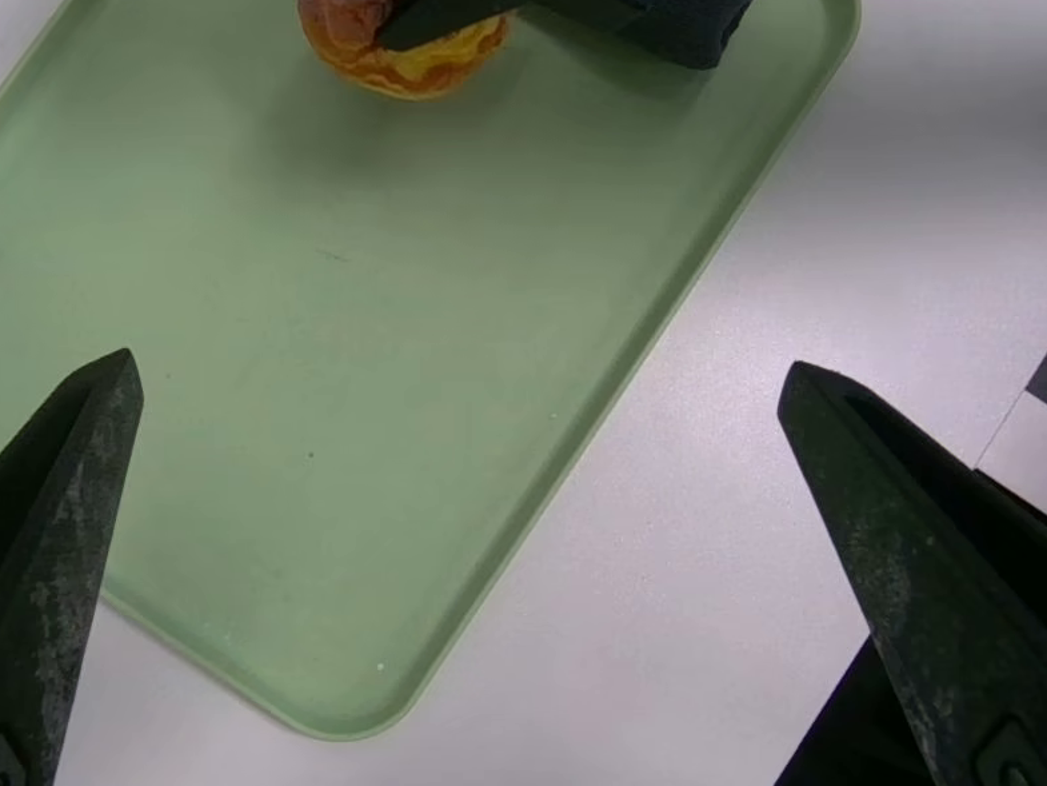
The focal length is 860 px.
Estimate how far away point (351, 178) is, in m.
0.350
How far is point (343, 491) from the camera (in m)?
0.344
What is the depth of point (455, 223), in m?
0.350
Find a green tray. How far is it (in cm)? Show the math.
Location: (383, 274)
Edge pixels: (64, 3), (625, 379)
Span in pixels = √((625 - 64)² + (379 - 3)²) = 675 px
Actual span ≈ 27.4 cm
Distance from the camera = focal length · actual span / span in pixels = 860 · 27.4 / 675 = 34.9 cm
